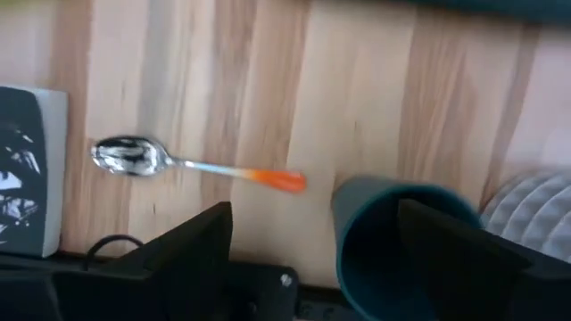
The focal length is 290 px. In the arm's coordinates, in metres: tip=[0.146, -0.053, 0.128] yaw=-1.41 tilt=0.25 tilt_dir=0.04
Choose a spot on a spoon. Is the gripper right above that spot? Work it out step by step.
Spoon: pixel (129, 155)
Where the gripper would land: (295, 167)
Error right in the image ≈ -0.138 m
Error up in the image ≈ 0.012 m
Image right, in the arm's axes = (cos(yaw), sin(yaw)) = (cos(-1.41), sin(-1.41)) = (0.160, -0.987)
Image up, in the arm's axes = (-sin(yaw), cos(yaw)) = (0.987, 0.160)
Move = error right × image right + error up × image up = -0.138 × (0.160, -0.987) + 0.012 × (0.987, 0.160) = (-0.010, 0.138) m
Goal = tip + move = (0.146, -0.053) + (-0.010, 0.138) = (0.136, 0.085) m
Length of the move = √((-0.010)² + 0.138²) = 0.138 m
Lined up (within 0.02 m)? 0.138 ≥ 0.02, so no
